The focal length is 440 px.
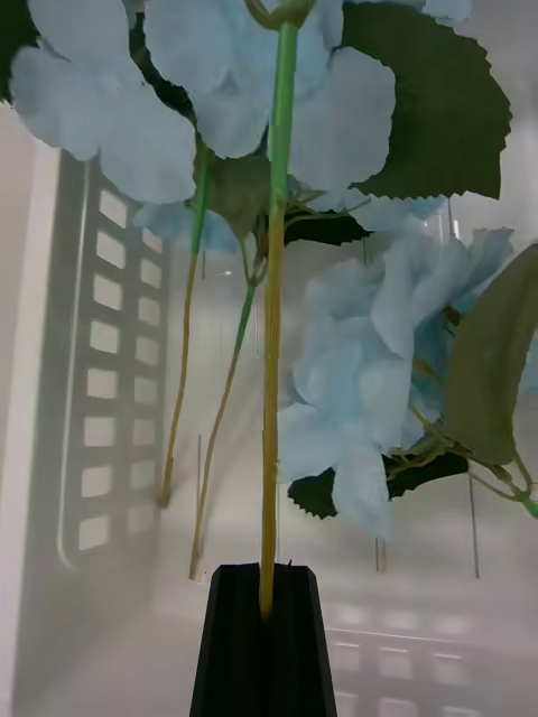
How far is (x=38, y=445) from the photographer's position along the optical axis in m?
0.194

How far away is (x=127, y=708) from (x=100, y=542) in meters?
0.073

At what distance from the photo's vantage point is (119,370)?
0.811ft

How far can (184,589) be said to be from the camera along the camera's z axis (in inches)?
10.21

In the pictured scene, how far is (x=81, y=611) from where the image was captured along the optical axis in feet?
0.675

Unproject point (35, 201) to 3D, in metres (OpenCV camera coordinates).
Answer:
(-0.113, -0.077, 0.213)

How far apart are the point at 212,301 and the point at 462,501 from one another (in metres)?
0.190

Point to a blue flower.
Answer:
(224,66)

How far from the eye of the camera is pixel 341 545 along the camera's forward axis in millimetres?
246

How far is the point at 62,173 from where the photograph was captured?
21.5cm

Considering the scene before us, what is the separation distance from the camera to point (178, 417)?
283 millimetres

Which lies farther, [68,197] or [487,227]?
[487,227]

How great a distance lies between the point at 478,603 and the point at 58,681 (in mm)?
200

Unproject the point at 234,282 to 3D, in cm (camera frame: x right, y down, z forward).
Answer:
(-2.1, -5.0, 29.0)

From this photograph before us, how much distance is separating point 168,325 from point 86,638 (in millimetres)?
180

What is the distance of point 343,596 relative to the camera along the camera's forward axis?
0.790 ft

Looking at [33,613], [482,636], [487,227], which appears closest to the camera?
[33,613]

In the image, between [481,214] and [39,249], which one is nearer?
[39,249]
